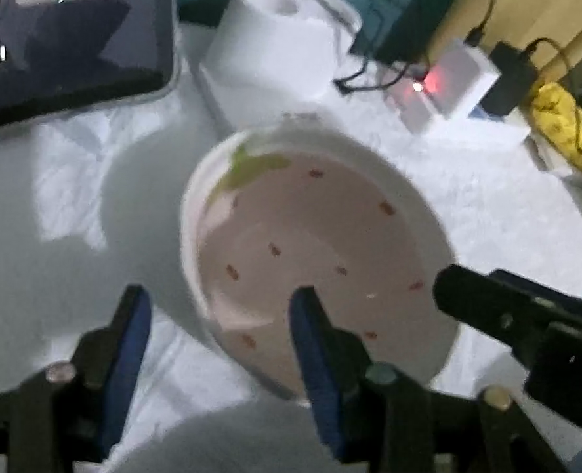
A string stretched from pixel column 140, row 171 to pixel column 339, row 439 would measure 16.1 centimetres.
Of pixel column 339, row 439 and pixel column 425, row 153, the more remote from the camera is pixel column 425, row 153.
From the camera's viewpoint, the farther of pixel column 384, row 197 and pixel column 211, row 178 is pixel column 384, row 197.
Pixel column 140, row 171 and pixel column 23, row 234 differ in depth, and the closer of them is pixel column 23, row 234.
